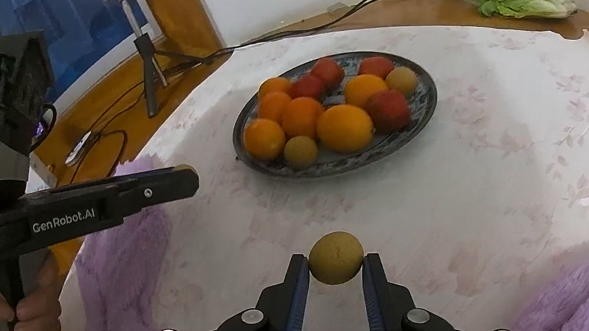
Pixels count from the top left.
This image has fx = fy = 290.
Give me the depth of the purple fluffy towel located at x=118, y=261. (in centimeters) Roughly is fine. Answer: Approx. 18 centimetres
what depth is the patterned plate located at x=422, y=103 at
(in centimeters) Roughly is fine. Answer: Approx. 21 centimetres
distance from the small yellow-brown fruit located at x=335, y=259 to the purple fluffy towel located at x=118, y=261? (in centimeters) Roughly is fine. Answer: Approx. 19 centimetres
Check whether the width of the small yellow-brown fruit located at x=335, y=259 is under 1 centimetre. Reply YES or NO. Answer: NO
